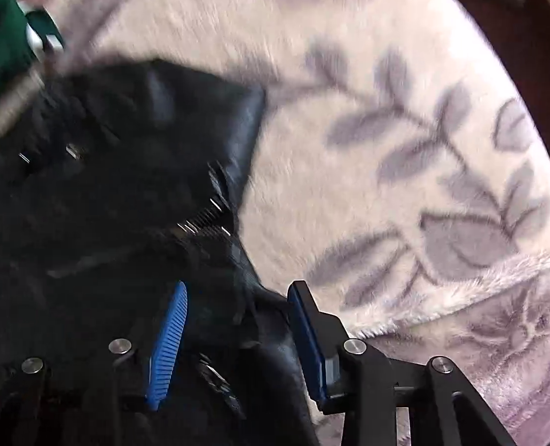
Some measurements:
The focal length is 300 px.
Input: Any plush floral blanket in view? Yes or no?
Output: yes
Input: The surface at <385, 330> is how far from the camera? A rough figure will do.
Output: about 211 mm
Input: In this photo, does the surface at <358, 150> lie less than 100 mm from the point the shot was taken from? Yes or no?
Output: no
